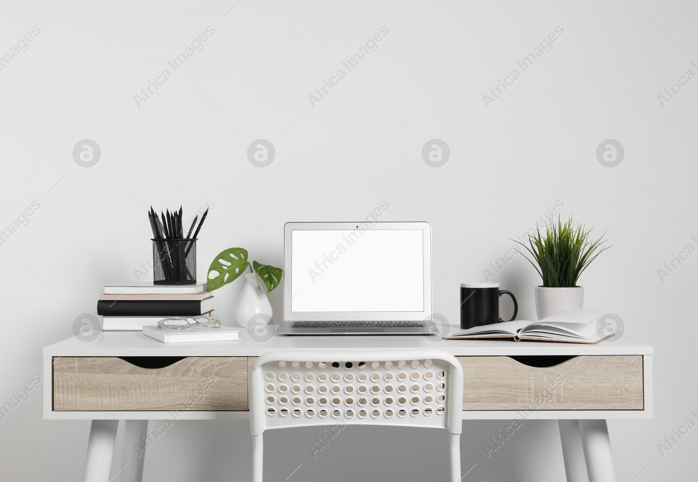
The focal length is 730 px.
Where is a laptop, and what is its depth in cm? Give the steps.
Location: (357, 279)
Edges: (284, 279), (431, 278)
Size in the image = sqrt((431 - 284)^2 + (279 - 278)^2) = 147 px
Actual size ≈ 32.4 cm
Depth = focal length * actual size / size in the image = 730 * 32.4 / 147 = 160.9 cm
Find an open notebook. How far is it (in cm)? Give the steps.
Location: (544, 329)
Edges: (444, 337), (614, 333)
Size in the image = sqrt((614 - 444)^2 + (337 - 333)^2) = 170 px
Actual size ≈ 33.4 cm
Depth = focal length * actual size / size in the image = 730 * 33.4 / 170 = 143.4 cm
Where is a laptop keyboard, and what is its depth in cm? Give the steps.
Location: (357, 324)
Edges: (293, 324), (423, 324)
Size in the image = 423 - 293 = 130 px
Actual size ≈ 28.3 cm
Depth = focal length * actual size / size in the image = 730 * 28.3 / 130 = 158.9 cm
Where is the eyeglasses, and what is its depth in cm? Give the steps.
Location: (188, 322)
Edges: (158, 323), (220, 321)
Size in the image = sqrt((220 - 158)^2 + (323 - 321)^2) = 62 px
Actual size ≈ 13.2 cm
Depth = focal length * actual size / size in the image = 730 * 13.2 / 62 = 155.4 cm
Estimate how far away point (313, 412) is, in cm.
124.1
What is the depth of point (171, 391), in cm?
138.3
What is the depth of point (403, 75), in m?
1.787
